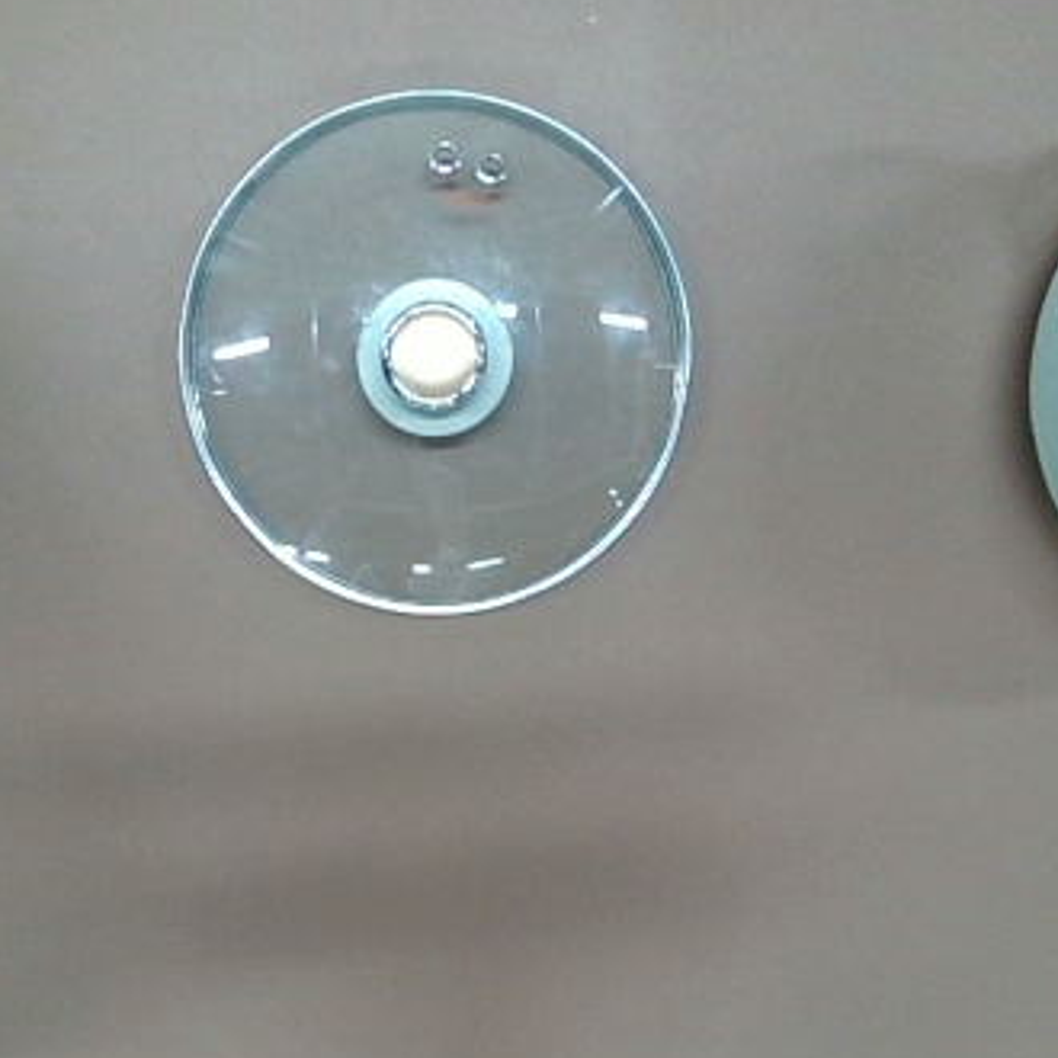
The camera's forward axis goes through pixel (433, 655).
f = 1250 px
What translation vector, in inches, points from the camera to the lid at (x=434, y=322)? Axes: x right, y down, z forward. (0.0, -5.9, 22.1)
